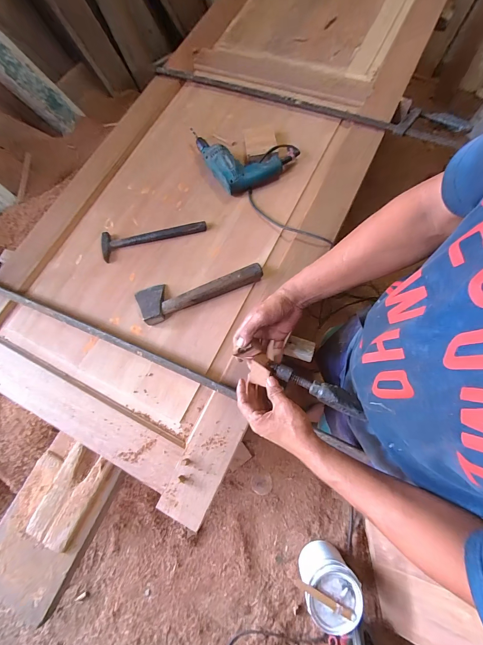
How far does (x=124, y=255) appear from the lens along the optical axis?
0.788 metres

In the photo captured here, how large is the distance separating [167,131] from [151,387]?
0.789m

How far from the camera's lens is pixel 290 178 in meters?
0.829

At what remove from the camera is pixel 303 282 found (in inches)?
19.05

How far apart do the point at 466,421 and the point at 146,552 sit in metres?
1.378

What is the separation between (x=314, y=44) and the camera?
0.971m

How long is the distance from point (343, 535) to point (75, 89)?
87.72 inches

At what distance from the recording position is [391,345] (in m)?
0.344

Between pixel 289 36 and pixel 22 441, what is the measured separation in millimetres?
1633

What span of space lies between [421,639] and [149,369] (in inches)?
49.64

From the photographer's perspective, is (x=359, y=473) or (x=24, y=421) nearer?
(x=359, y=473)

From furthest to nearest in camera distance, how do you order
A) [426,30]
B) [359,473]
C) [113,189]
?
[426,30], [113,189], [359,473]

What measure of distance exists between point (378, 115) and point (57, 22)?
127.6 cm

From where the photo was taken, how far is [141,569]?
3.713 feet

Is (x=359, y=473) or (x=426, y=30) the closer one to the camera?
(x=359, y=473)

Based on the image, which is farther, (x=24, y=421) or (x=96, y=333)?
(x=24, y=421)

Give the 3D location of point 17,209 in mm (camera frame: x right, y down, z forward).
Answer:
(-738, -370, 977)

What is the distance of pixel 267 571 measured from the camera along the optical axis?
3.597 ft

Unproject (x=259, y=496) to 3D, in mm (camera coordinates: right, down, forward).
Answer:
(78, 735, 1179)

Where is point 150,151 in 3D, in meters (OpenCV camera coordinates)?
(-0.280, -0.521, 0.906)

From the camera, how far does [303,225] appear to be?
29.47 inches

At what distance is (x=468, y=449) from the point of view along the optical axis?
226 millimetres

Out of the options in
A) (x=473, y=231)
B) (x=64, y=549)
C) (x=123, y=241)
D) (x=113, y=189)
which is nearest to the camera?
(x=473, y=231)
